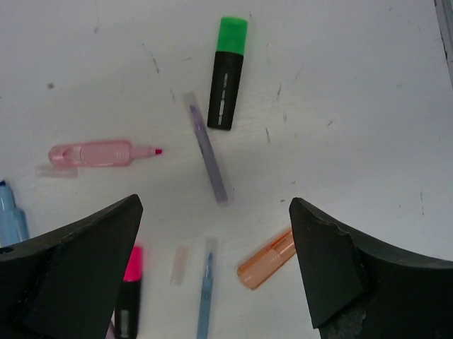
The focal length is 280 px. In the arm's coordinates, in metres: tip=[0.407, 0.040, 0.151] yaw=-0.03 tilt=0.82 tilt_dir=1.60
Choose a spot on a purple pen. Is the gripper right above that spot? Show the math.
Purple pen: pixel (192, 107)
Where the gripper would land: (228, 181)
Offset right in the picture ≈ -0.037 m
Offset up in the picture ≈ 0.075 m
Picture right, in the arm's axes = (cos(yaw), sin(yaw)) = (cos(-0.03), sin(-0.03)) = (1.000, -0.030)
Picture up, in the arm's axes = (-sin(yaw), cos(yaw)) = (0.030, 1.000)
Move = offset right × picture right + offset up × picture up = -0.037 × (1.000, -0.030) + 0.075 × (0.030, 1.000) = (-0.035, 0.076) m
Target = tip + move = (0.407, 0.040) + (-0.035, 0.076) = (0.372, 0.116) m
Distance to move = √((-0.035)² + 0.076²) = 0.084 m
Lined up (within 0.02 m)? 0.084 ≥ 0.02, so no
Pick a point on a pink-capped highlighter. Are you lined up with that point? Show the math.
Pink-capped highlighter: pixel (109, 153)
Where the gripper would land: (228, 181)
Offset right in the picture ≈ -0.121 m
Offset up in the picture ≈ 0.027 m
Picture right, in the arm's axes = (cos(yaw), sin(yaw)) = (cos(-0.03), sin(-0.03)) = (1.000, -0.030)
Picture up, in the arm's axes = (-sin(yaw), cos(yaw)) = (0.030, 1.000)
Move = offset right × picture right + offset up × picture up = -0.121 × (1.000, -0.030) + 0.027 × (0.030, 1.000) = (-0.120, 0.031) m
Target = tip + move = (0.407, 0.040) + (-0.120, 0.031) = (0.287, 0.071) m
Distance to move = √((-0.120)² + 0.031²) = 0.124 m
Lined up (within 0.02 m)? 0.124 ≥ 0.02, so no
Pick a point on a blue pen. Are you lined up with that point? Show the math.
Blue pen: pixel (13, 224)
Where the gripper would land: (228, 181)
Offset right in the picture ≈ -0.225 m
Offset up in the picture ≈ -0.048 m
Picture right, in the arm's axes = (cos(yaw), sin(yaw)) = (cos(-0.03), sin(-0.03)) = (1.000, -0.030)
Picture up, in the arm's axes = (-sin(yaw), cos(yaw)) = (0.030, 1.000)
Move = offset right × picture right + offset up × picture up = -0.225 × (1.000, -0.030) + (-0.048) × (0.030, 1.000) = (-0.226, -0.041) m
Target = tip + move = (0.407, 0.040) + (-0.226, -0.041) = (0.181, -0.001) m
Distance to move = √((-0.226)² + (-0.041)²) = 0.230 m
Lined up (within 0.02 m)? 0.230 ≥ 0.02, so no
